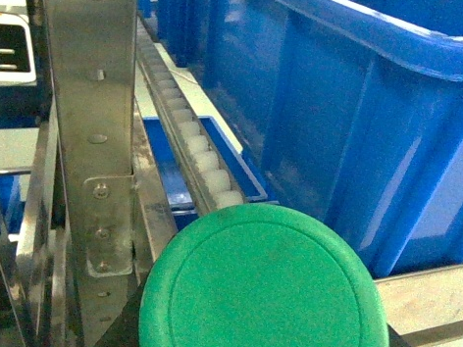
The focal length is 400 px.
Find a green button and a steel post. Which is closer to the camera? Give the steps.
Green button: pixel (261, 304), depth ≈ 6.6 cm
Steel post: pixel (90, 82), depth ≈ 23.7 cm
Comparison: 6.6 < 23.7
Answer: green button
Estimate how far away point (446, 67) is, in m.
0.180
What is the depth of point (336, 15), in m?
0.240
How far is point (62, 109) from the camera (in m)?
0.246
